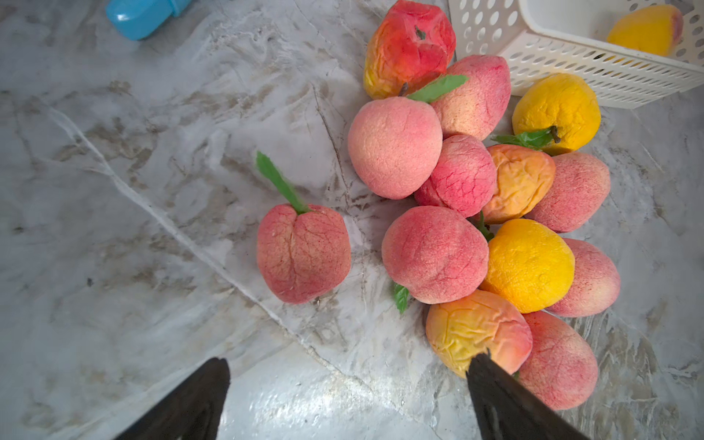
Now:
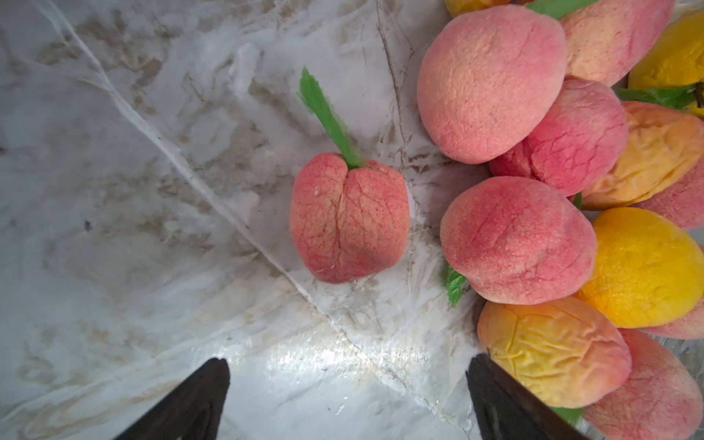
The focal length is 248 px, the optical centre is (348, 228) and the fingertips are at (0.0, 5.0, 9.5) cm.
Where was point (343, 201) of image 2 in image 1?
[293, 238]
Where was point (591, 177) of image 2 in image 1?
[479, 200]
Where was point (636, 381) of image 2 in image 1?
[544, 351]
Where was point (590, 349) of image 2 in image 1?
[499, 329]
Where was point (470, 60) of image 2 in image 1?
[375, 133]
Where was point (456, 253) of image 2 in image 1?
[392, 268]
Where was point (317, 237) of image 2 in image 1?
[277, 266]
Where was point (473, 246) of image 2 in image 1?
[401, 261]
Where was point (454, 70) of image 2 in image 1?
[366, 140]
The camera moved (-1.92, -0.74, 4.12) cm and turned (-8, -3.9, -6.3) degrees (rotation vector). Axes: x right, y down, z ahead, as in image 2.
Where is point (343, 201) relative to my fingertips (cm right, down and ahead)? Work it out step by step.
In image 1: (293, 238)
Lens distortion: small
Corrected for the turn = (293, 238) rotated by (8, 3.9, 6.3) degrees = (311, 198)
Disparity in x = 311 - 343 = -32 px
Pixels from centre = 311 - 348 = -37 px
Depth = (focal length · move right - pixels from centre · move ahead) / disparity = (248 · (-1.92) - (-37) · 4.12) / (-32) = (-476.16 - (-152.44)) / (-32) = -323.72 / (-32) = 10.1 cm
Right of the camera = (x - centre x) · depth / focal length = (343 - 348) · 10.1 / 248 = -0.2 cm
Down from the camera = (y - centre y) · depth / focal length = (201 - 228) · 10.1 / 248 = -1.1 cm
From the fingertips = (right, down, depth) - fingertips = (-0.2, -1.1, 10.1) - (0.0, 5.0, 9.5) = (-0.2, -6.1, 0.6) cm
Between the fingers? no
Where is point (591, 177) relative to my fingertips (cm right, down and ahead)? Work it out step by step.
In image 1: (479, 200)
Lens distortion: small
Corrected for the turn = (479, 200) rotated by (8, 3.9, 6.3) degrees = (509, 179)
Disparity in x = 509 - 591 = -82 px
Pixels from centre = 509 - 348 = 161 px
Depth = (focal length · move right - pixels from centre · move ahead) / disparity = (248 · (-1.92) - 161 · 4.12) / (-82) = (-476.16 - 663.32) / (-82) = -1139.48 / (-82) = 13.9 cm
Right of the camera ≈ 13.7 cm
Down from the camera ≈ -2.7 cm
From the fingertips = (right, down, depth) - fingertips = (13.7, -2.7, 13.9) - (0.0, 5.0, 9.5) = (13.7, -7.7, 4.4) cm
Between the fingers? no
